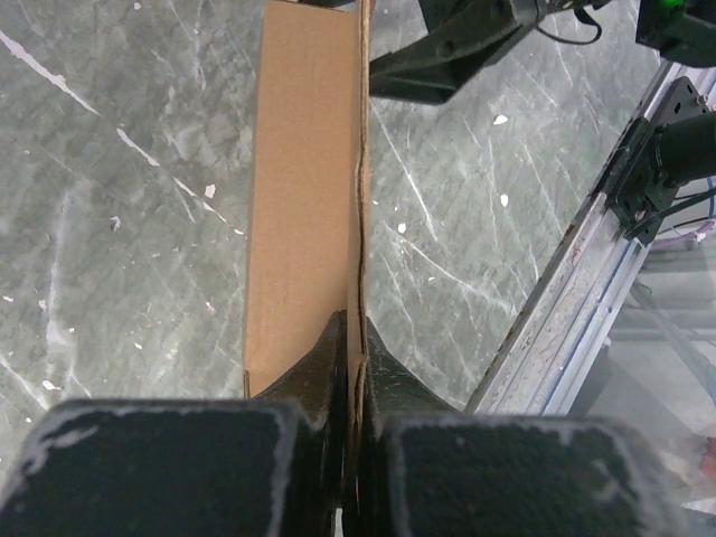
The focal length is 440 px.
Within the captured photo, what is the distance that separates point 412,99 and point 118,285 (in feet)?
0.706

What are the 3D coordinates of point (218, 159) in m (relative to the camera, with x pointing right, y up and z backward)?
(-0.090, 0.073, -0.285)

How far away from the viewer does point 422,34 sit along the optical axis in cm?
35.5

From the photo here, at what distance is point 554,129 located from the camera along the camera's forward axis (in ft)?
1.344

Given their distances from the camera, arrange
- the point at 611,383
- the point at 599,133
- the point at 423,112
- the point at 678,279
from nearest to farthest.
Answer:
the point at 423,112, the point at 599,133, the point at 611,383, the point at 678,279

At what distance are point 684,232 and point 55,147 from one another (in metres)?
0.612

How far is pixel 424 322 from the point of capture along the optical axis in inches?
13.45

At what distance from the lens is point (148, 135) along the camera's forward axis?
10.58 inches

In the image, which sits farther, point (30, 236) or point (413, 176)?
point (413, 176)

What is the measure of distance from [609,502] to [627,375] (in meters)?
0.538

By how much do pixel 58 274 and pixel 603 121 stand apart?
0.486 m

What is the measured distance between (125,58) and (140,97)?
0.025m

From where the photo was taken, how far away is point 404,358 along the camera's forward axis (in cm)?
33.3

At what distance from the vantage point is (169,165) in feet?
0.895

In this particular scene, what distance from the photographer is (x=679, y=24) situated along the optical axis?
0.805 feet

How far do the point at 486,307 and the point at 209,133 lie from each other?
0.250 m

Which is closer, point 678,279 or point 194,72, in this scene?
point 194,72

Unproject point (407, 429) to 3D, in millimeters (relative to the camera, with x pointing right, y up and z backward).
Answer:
(3, -10, -29)

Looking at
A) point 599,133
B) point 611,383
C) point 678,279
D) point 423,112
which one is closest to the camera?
point 423,112

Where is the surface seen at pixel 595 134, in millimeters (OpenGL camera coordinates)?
(238, 136, -432)

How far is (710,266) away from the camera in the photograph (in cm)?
53.5

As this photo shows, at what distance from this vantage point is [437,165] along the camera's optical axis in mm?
354

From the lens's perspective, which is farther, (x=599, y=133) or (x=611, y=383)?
(x=611, y=383)
